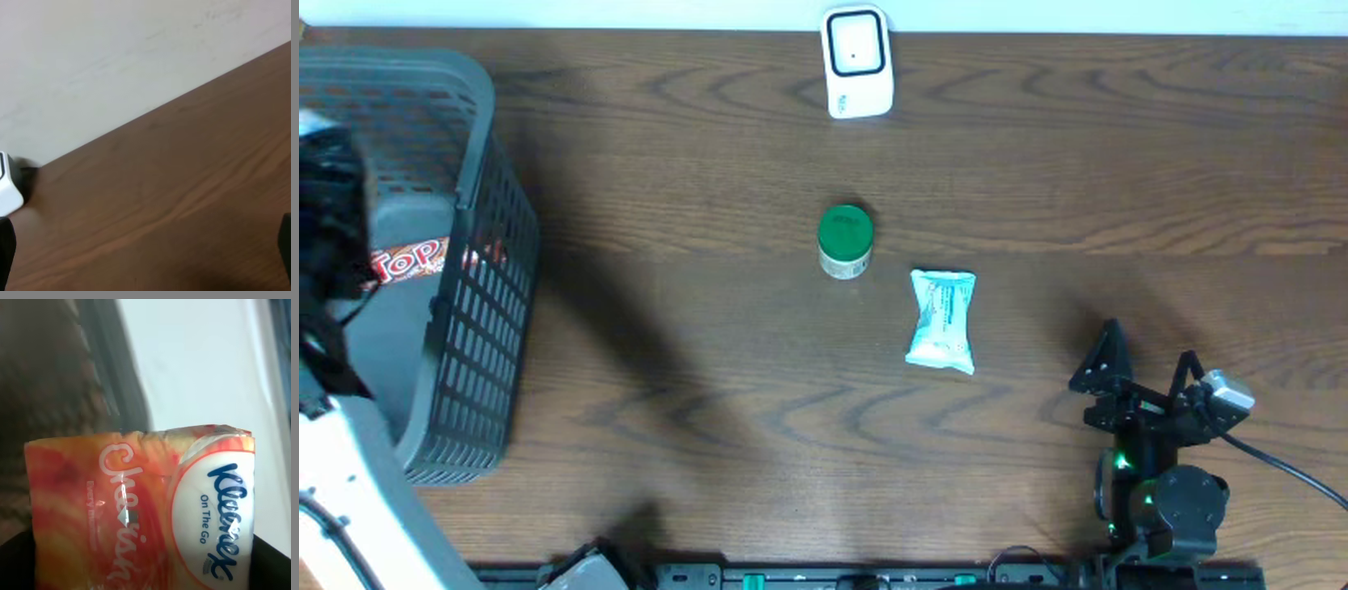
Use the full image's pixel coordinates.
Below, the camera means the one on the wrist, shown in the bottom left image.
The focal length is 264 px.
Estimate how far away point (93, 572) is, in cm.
7.7
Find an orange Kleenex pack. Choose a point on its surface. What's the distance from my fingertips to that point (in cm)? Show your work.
Where the fingertips would meet: pixel (131, 537), depth: about 9.5 cm
Orange Kleenex pack: pixel (141, 500), depth: about 7.7 cm
Ahead = object depth - fingertip depth = 7.7 - 9.5 = -1.8 cm
Right of the fingertips: about 0.3 cm
Down from the fingertips: about -1.7 cm
Distance = sqrt(ahead^2 + right^2 + down^2) = sqrt((-1.8)^2 + 0.3^2 + (-1.7)^2) = 2.5 cm
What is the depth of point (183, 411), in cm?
56.4
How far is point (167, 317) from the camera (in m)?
0.506
